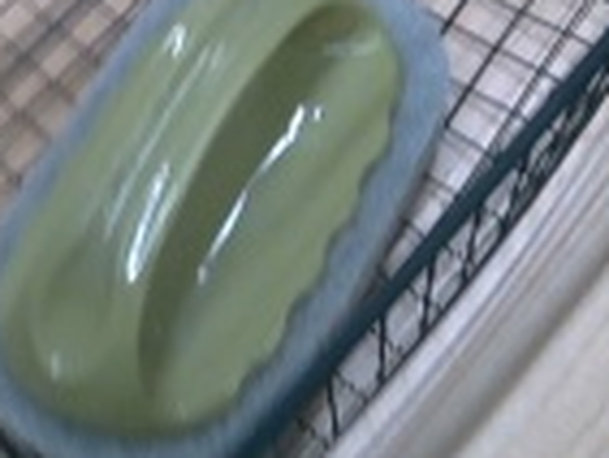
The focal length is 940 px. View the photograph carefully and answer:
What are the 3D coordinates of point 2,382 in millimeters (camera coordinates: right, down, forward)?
(-59, 30, 177)

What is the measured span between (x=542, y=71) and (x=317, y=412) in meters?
0.10

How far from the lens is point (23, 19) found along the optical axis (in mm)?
259

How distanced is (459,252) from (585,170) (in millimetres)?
37

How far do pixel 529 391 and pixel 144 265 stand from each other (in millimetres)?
91

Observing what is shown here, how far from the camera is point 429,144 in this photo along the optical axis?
0.22 metres

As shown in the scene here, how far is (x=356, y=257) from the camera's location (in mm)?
207

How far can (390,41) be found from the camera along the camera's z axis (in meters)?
0.22

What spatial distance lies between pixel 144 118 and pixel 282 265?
0.137 feet

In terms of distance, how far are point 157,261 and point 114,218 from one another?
1.2cm

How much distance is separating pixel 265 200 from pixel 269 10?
4.3cm

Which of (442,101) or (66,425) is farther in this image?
(442,101)

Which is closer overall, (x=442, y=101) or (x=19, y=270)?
(x=19, y=270)

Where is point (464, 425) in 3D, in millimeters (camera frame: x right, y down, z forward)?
(33, 42, 213)

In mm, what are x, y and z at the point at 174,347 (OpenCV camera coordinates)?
(-26, 23, 184)

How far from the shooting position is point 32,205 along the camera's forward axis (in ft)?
0.66

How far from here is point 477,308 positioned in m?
0.22

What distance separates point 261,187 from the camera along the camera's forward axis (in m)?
0.20

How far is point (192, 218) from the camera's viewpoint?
18.7cm

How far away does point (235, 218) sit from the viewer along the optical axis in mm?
196
